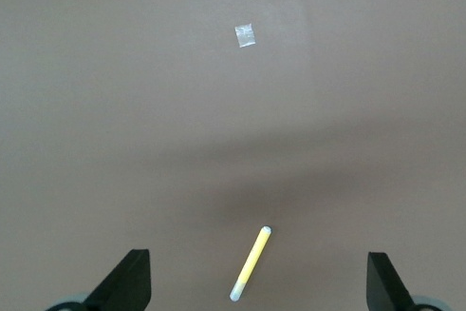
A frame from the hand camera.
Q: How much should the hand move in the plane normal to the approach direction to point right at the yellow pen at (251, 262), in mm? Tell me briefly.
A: Move 41 millimeters left and 198 millimeters down.
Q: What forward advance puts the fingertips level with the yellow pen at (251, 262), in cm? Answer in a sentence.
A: Moving straight along its axis, the tool tip reaches the level of the yellow pen at (251, 262) after 40.1 centimeters.
